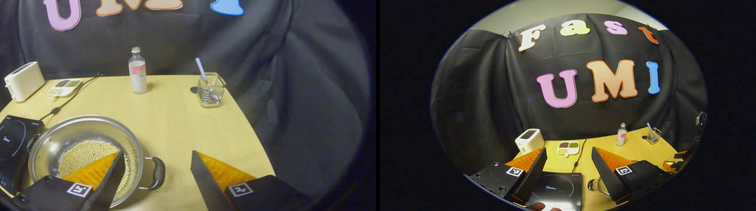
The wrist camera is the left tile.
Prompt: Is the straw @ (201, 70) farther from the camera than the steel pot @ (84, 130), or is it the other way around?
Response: The straw.

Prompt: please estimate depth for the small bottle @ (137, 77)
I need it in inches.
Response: 18.6 inches.

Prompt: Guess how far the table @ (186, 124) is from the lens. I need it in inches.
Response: 16.0 inches.

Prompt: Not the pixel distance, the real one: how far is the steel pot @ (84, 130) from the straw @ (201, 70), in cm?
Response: 42.5 centimetres.

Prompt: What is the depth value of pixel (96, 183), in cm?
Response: 7.2 centimetres.

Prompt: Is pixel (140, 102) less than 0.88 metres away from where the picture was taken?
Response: Yep.

